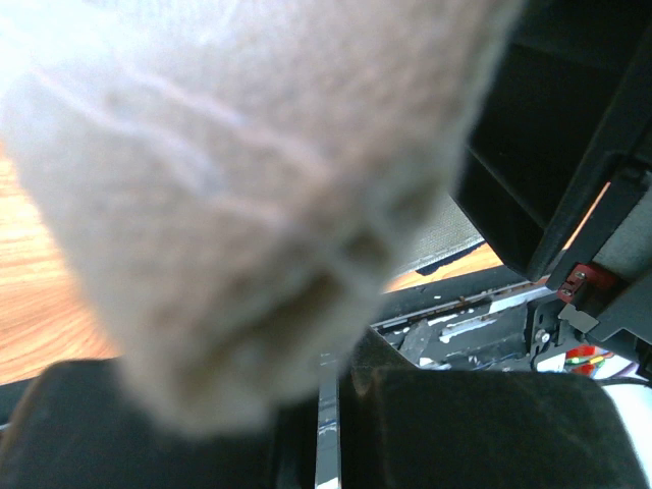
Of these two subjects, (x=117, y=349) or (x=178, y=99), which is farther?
(x=117, y=349)

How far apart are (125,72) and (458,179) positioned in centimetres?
16.3

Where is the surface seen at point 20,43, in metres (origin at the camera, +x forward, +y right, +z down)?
(0.175, -0.138, -0.091)

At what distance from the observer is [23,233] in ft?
0.64

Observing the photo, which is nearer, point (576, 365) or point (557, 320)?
point (557, 320)

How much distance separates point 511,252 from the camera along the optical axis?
10.6cm

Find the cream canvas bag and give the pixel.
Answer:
(235,183)

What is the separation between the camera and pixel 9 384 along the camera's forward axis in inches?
8.23

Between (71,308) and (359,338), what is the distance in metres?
0.19

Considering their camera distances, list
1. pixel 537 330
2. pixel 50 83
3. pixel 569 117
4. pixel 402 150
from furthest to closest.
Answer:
pixel 537 330
pixel 50 83
pixel 402 150
pixel 569 117

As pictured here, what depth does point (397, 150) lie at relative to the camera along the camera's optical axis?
0.469 feet

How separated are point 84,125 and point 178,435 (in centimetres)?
20.7

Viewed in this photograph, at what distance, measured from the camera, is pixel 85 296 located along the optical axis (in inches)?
8.45

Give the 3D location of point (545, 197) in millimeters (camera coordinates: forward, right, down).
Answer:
(89, 48, -12)

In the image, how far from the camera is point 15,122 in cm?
18.3

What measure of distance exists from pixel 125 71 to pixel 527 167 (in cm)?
18.3

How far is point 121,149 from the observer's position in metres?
0.19

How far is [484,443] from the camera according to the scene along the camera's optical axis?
0.03 metres
